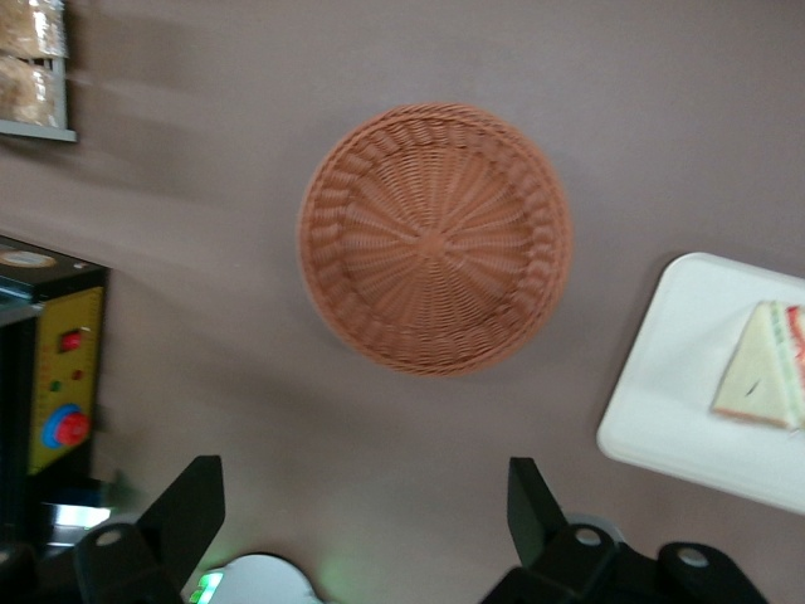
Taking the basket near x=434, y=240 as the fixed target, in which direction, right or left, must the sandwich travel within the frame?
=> Left.
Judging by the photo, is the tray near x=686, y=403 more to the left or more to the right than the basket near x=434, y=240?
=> Right.
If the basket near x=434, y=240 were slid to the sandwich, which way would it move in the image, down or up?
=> Down.
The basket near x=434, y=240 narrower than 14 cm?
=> Nope.
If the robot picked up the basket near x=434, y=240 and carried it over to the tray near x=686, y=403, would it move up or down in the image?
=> Down.
